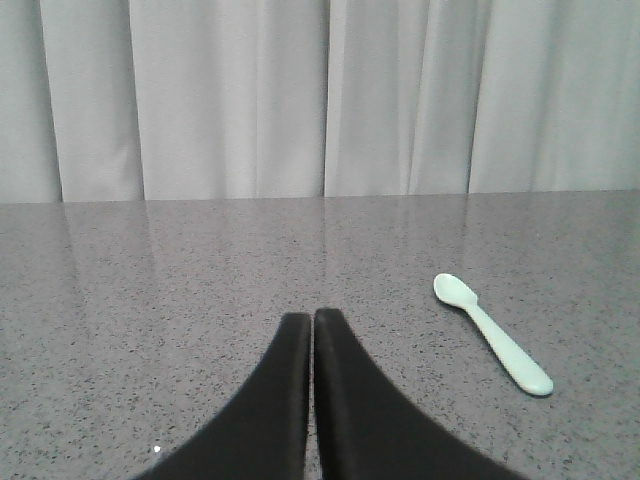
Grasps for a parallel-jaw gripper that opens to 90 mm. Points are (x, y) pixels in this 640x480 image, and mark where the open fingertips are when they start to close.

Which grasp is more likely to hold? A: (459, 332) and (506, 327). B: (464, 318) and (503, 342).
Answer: A

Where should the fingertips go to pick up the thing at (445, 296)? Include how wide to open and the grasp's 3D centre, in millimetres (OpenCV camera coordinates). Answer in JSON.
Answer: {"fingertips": [[460, 330], [503, 326]], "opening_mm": 36, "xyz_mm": [133, 83, 378]}

